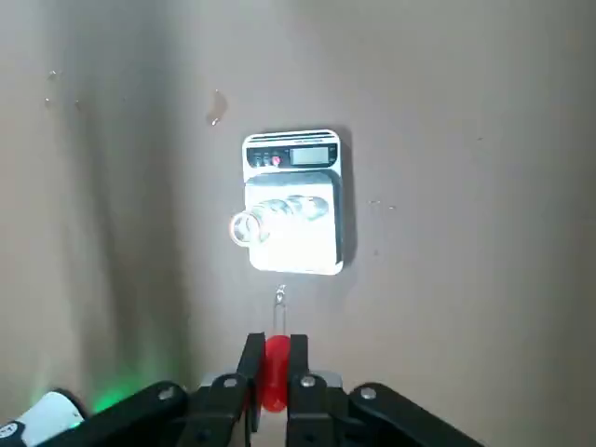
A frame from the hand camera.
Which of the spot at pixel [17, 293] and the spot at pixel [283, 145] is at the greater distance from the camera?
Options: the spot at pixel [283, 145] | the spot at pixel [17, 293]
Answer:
the spot at pixel [17, 293]
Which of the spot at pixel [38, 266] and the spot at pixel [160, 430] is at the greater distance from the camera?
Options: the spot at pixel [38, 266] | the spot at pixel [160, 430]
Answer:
the spot at pixel [38, 266]
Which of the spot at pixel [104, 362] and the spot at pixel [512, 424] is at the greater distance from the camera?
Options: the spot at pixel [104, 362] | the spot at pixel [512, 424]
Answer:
the spot at pixel [104, 362]
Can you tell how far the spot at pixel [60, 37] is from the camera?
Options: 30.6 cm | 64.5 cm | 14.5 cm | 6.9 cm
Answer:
64.5 cm
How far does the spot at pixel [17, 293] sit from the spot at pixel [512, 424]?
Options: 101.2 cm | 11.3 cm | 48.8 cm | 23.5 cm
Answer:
101.2 cm
